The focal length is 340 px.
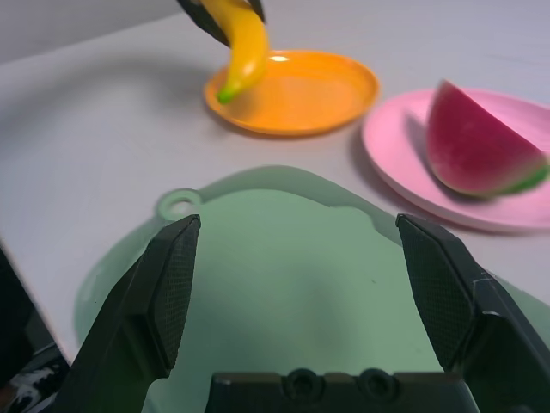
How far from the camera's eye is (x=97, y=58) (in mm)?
517

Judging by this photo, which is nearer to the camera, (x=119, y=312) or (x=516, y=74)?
(x=119, y=312)

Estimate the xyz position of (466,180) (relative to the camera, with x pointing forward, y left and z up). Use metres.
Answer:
(0.247, -0.144, 0.019)

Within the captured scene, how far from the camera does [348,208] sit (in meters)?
0.274

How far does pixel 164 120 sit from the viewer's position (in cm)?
38.2

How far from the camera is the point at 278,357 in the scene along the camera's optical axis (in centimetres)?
19.4

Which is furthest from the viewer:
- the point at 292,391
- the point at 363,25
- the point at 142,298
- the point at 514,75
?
the point at 363,25

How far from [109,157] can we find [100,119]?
8.3cm

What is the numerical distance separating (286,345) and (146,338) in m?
0.134

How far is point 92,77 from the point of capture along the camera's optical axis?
47.2 centimetres

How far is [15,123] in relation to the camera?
39.2 cm

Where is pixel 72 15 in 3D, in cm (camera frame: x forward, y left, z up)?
(58.5, 34.6, 33.5)

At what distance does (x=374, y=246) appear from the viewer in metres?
0.246

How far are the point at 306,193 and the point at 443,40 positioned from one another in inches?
15.36

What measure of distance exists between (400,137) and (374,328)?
199mm

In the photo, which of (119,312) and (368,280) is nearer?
(119,312)

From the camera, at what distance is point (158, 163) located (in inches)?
12.83

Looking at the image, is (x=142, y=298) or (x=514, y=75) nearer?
(x=142, y=298)

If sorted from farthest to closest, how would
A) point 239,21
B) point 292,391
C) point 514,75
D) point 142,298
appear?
1. point 514,75
2. point 239,21
3. point 142,298
4. point 292,391

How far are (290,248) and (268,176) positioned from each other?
0.082 metres

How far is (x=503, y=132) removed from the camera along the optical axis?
0.221 meters

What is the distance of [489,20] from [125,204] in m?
0.626

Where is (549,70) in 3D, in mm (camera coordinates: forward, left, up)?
(420, -350, 171)
